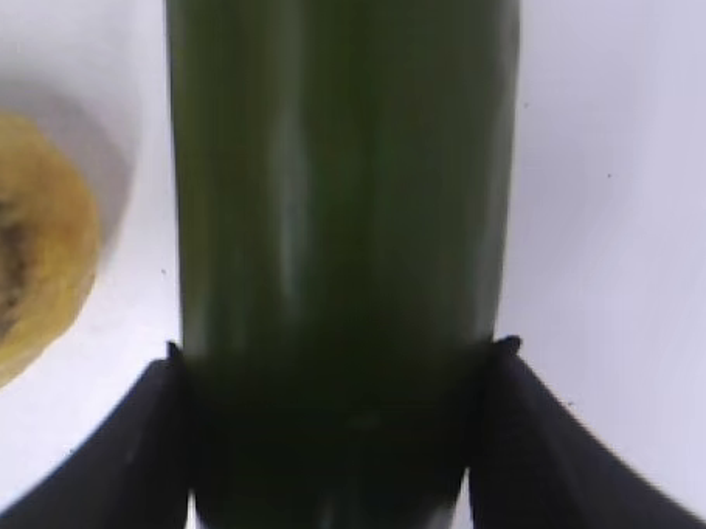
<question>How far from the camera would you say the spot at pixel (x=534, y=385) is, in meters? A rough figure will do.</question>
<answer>0.10 meters.</answer>
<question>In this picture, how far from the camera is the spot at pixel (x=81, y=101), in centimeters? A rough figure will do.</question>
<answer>Somewhere near 21 centimeters.</answer>
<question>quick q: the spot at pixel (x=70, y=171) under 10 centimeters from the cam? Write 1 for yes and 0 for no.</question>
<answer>0</answer>
